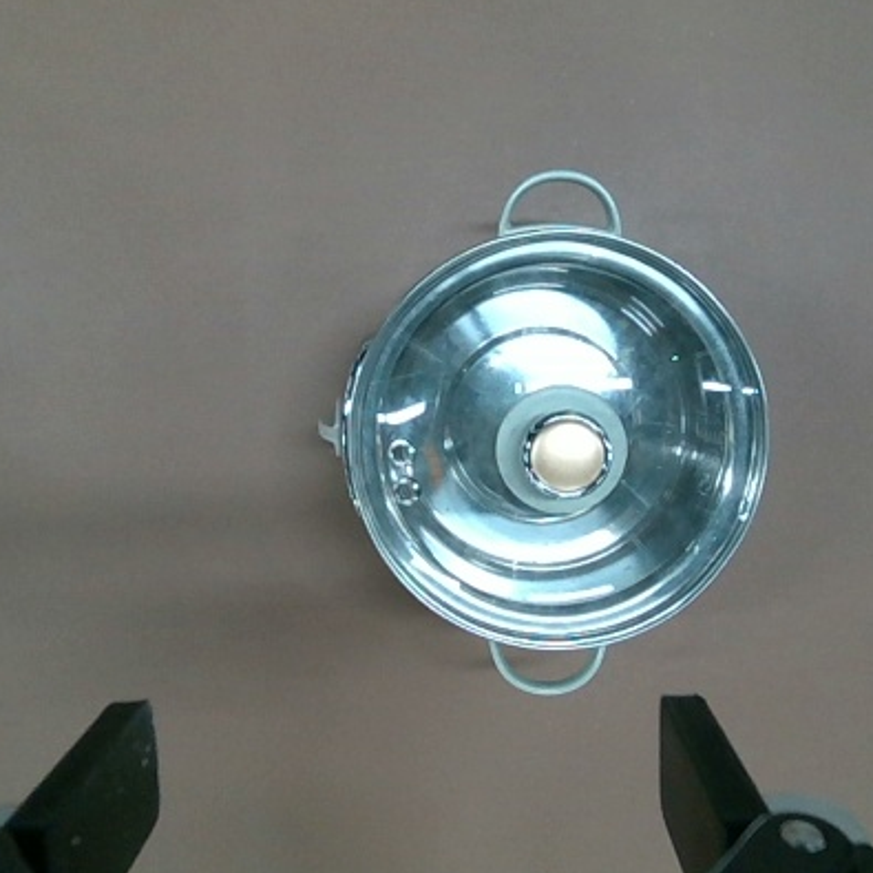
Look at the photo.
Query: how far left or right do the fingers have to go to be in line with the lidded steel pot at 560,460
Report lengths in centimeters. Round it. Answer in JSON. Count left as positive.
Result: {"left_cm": -6}
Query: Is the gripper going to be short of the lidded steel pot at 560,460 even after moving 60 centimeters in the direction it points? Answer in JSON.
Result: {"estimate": false}
